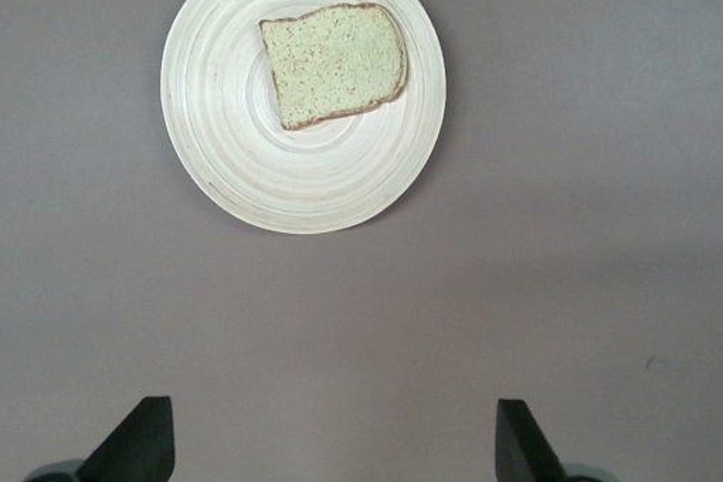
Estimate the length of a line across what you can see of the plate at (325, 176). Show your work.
Actual span ≈ 30.1 cm
Opposite edges: (160, 87), (445, 87)
Apparent span = 445 − 160 = 285 px
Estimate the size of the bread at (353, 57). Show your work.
Actual span ≈ 14.3 cm
Opposite edges: (273, 76), (404, 46)
Apparent span = √((404 − 273)² + (76 − 46)²) = 134 px
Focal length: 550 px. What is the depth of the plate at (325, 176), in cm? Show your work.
Distance = focal length × actual span / apparent span = 550 × 30.1 / 285 = 58.1 cm
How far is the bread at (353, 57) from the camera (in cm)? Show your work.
Distance = focal length × actual span / apparent span = 550 × 14.3 / 134 = 58.7 cm
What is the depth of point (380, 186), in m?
0.598
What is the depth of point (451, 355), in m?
0.655
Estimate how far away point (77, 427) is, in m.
0.683
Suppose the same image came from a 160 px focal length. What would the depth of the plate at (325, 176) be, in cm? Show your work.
Distance = focal length × actual span / apparent span = 160 × 30.1 / 285 = 16.9 cm
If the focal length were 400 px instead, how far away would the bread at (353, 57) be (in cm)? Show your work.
Distance = focal length × actual span / apparent span = 400 × 14.3 / 134 = 42.7 cm
